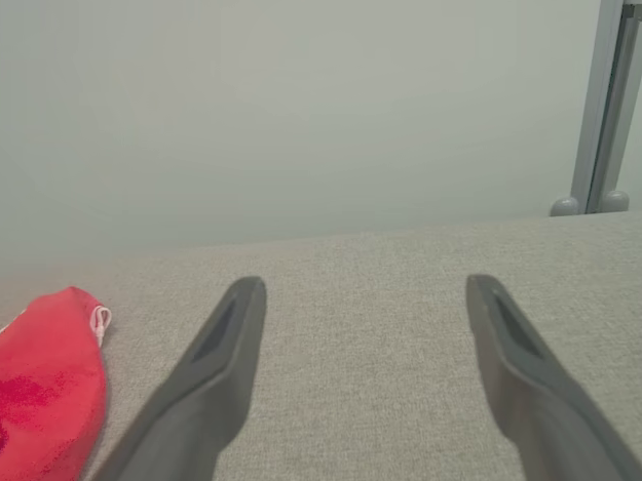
How far do you reckon the spot at (607, 189) is from the spot at (86, 102)? Use centimetres. ~70.4 cm.
Depth of the spot at (86, 102) from the viewer? Use centimetres. ~63.3 cm.
camera to the spot at (607, 189) distance pls
Use centimetres. ~69.7 cm.
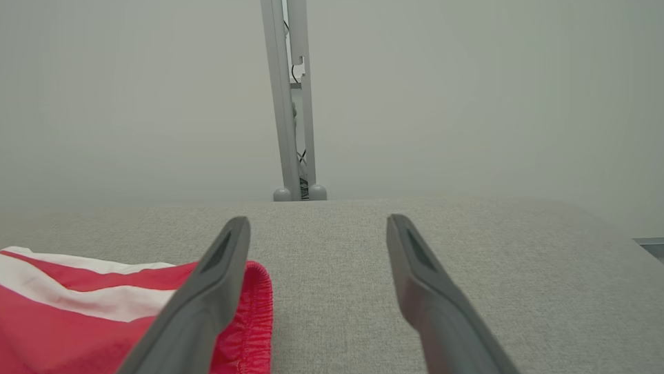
How far do you reckon the spot at (490, 16) is from the spot at (494, 301)? Use centimetres. ~52.6 cm.
Depth of the spot at (572, 79) from the viewer? Use centimetres. ~64.6 cm.
camera to the spot at (348, 274) distance pls
Use centimetres. ~29.4 cm.
